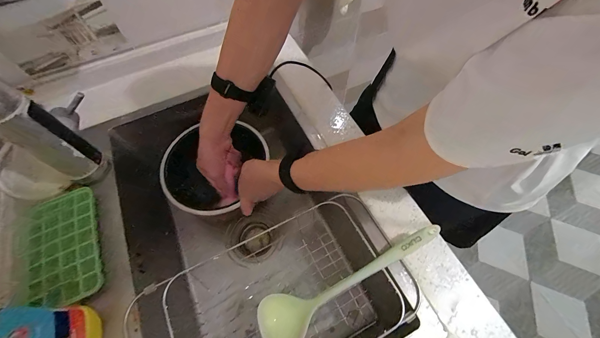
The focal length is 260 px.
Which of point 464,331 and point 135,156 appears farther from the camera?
point 135,156

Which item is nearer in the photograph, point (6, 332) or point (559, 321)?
point (6, 332)

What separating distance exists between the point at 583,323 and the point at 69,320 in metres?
1.619

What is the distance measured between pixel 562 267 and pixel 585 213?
381 mm

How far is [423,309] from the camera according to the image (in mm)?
368

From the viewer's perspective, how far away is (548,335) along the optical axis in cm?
108.3

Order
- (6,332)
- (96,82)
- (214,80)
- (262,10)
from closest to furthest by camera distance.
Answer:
(6,332) < (262,10) < (214,80) < (96,82)

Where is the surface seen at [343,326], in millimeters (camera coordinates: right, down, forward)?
(88, 315, 530)

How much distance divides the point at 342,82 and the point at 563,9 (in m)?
0.927

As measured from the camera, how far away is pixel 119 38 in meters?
0.545

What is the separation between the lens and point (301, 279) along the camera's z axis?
56.5 centimetres

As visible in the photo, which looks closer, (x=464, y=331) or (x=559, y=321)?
(x=464, y=331)

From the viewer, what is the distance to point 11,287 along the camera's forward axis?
365 mm

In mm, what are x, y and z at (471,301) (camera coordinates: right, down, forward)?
(244, 188, 376)

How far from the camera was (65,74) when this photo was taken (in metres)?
0.550

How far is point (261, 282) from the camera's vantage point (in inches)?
22.21

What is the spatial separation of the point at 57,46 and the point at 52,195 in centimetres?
28.8

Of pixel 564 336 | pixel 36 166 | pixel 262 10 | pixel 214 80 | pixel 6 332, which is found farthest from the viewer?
pixel 564 336

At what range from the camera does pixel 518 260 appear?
1142mm

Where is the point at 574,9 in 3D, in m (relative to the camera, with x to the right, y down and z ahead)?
(0.127, -0.074, 0.123)

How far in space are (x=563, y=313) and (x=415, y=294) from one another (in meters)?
1.255

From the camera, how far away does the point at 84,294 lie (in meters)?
0.374

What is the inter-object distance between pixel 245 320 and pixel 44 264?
341 millimetres
